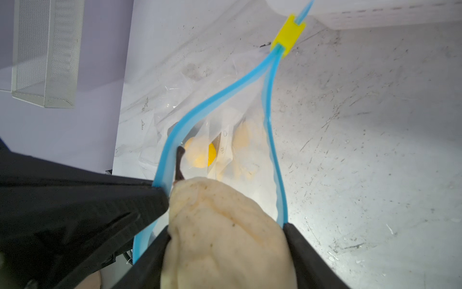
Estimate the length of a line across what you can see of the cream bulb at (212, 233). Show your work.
Physical size ≈ 5.6 cm
Opposite edges: (169, 233), (284, 233)
Size in the image = 284 - 169 = 115 px
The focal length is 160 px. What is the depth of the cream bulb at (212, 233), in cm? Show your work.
Depth = focal length × physical size / size in the image = 160 × 5.6 / 115 = 7.8 cm
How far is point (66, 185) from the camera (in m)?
0.07
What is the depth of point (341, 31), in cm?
19.3
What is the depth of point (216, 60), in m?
0.31
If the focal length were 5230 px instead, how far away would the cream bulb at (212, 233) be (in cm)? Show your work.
Depth = focal length × physical size / size in the image = 5230 × 5.6 / 115 = 254.7 cm
